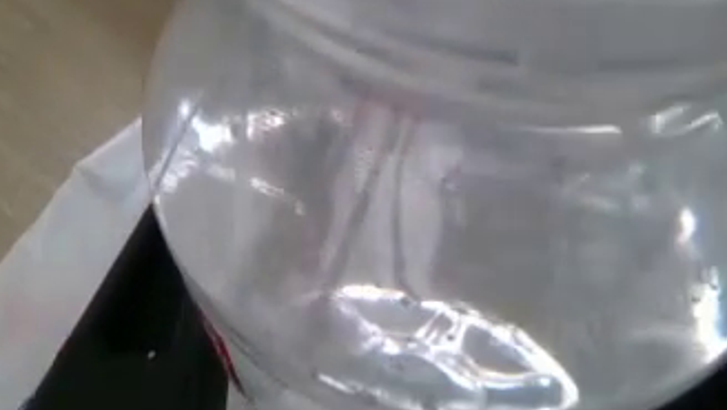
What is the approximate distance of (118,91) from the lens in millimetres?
320

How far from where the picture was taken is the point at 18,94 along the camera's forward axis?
1.032 feet

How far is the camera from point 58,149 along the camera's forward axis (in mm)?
307

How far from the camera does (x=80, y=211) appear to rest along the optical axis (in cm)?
25.5

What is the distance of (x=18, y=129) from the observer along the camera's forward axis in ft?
1.012

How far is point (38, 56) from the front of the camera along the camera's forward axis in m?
0.322
